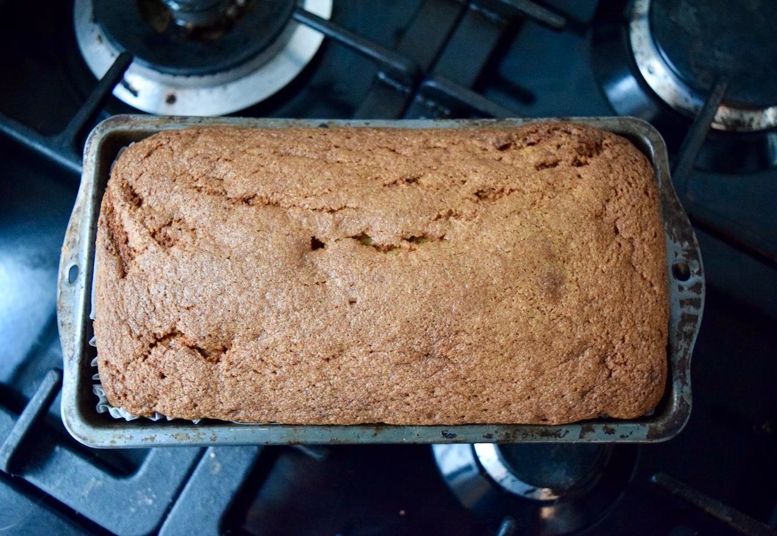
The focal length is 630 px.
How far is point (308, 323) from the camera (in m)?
0.243
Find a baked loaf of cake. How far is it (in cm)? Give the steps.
Location: (382, 278)
Opposite edges: (98, 274), (665, 278)
Apparent size = sqrt((665 - 98)**2 + (278 - 274)**2) = 567 px
Physical size ~ 22.5 cm
Distance from the camera = focal length * physical size / apparent size = 630 * 22.5 / 567 = 25.0 cm
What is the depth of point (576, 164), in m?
0.261
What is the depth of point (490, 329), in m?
0.243
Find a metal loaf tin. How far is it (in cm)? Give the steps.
Location: (234, 432)
Opposite edges: (57, 311), (700, 320)
Apparent size = sqrt((700 - 57)**2 + (320 - 311)**2) = 643 px
Physical size ~ 26.1 cm
Distance from the camera = focal length * physical size / apparent size = 630 * 26.1 / 643 = 25.6 cm
